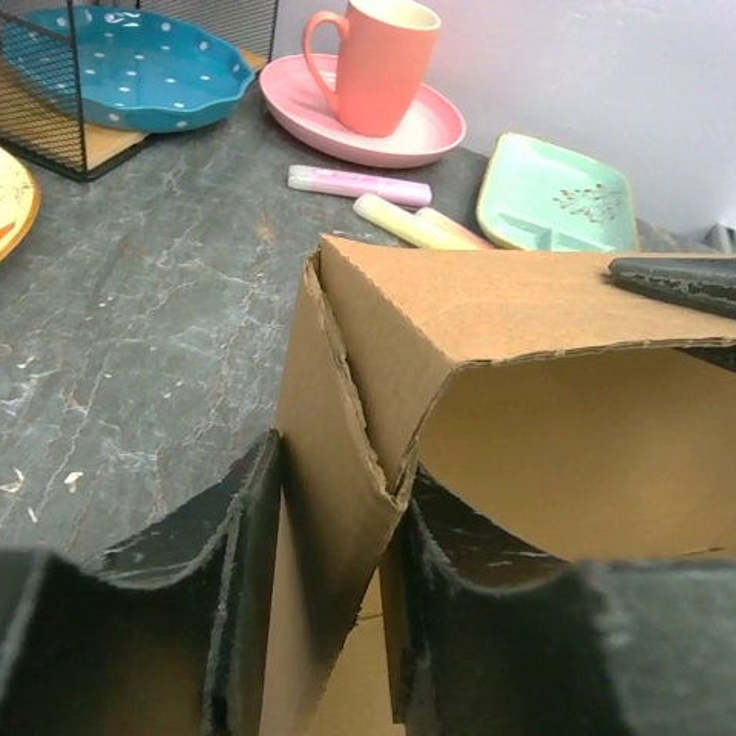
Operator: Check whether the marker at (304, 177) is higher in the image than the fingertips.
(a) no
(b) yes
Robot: (b) yes
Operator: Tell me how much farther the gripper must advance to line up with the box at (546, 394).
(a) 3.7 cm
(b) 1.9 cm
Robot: (a) 3.7 cm
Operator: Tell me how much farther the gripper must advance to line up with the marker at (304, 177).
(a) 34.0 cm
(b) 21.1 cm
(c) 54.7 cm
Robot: (a) 34.0 cm
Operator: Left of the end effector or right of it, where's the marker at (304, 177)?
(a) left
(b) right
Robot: (a) left
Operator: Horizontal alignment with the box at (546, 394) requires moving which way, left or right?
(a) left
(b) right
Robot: (b) right
